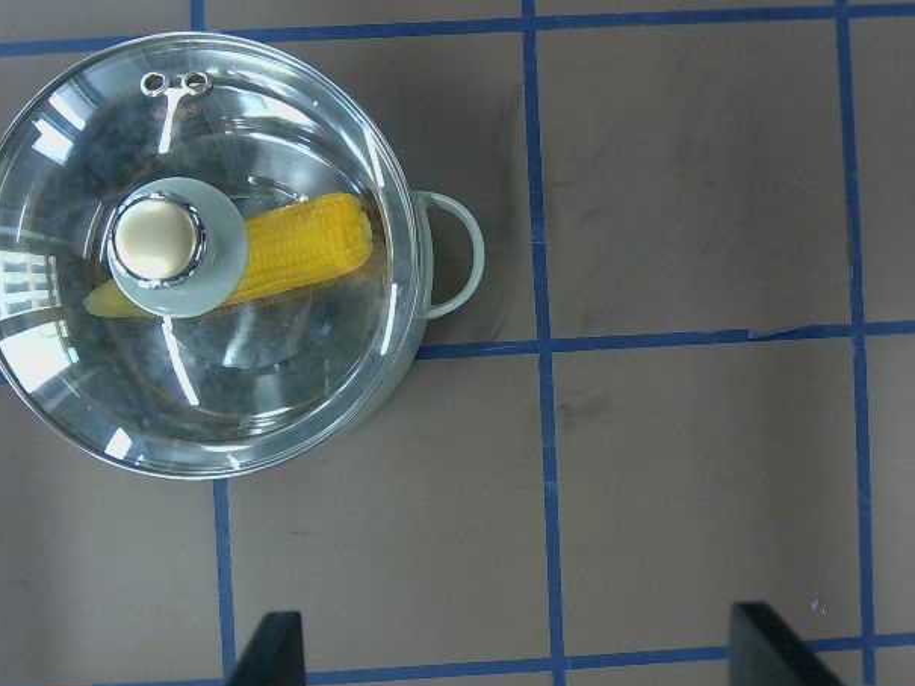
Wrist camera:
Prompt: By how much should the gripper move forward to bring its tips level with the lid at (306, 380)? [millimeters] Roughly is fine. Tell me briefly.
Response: Approx. 297 mm.

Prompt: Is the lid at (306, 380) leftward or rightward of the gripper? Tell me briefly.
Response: I'd say left.

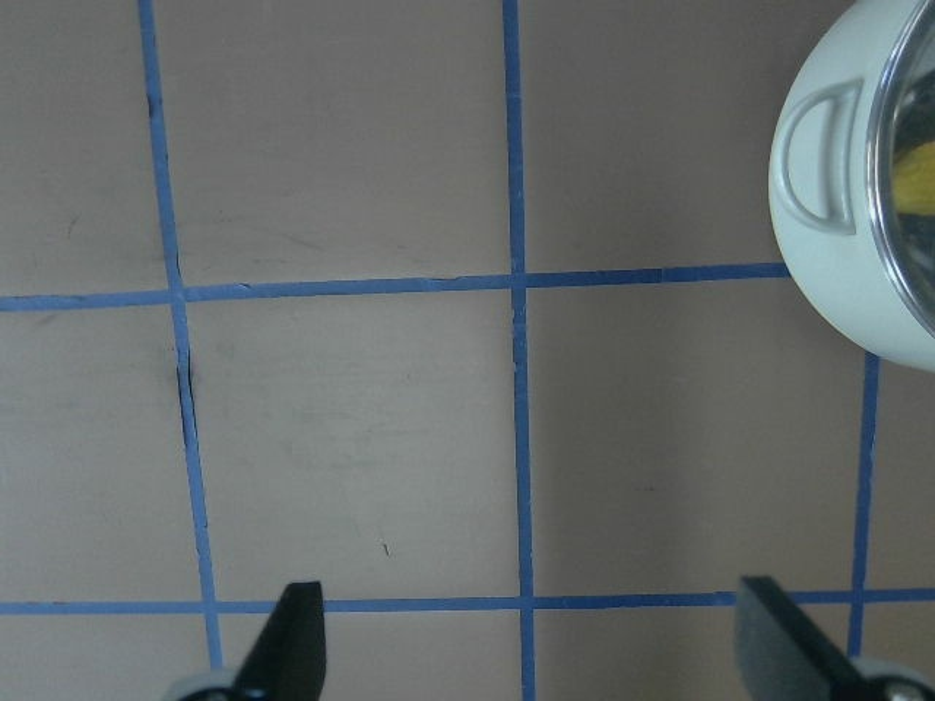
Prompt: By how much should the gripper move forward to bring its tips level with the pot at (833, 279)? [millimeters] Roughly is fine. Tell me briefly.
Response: Approx. 222 mm.

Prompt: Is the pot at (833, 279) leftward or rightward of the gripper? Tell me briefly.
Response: I'd say right.

